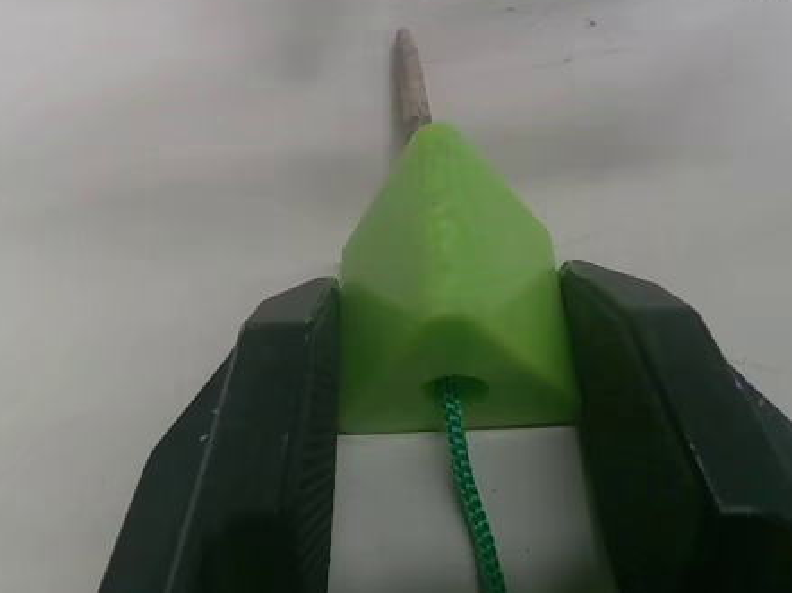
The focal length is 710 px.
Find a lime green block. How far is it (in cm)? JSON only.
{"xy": [450, 285], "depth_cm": 8.0}
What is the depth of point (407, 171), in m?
0.09
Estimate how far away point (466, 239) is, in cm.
8.5
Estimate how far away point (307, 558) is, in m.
0.06
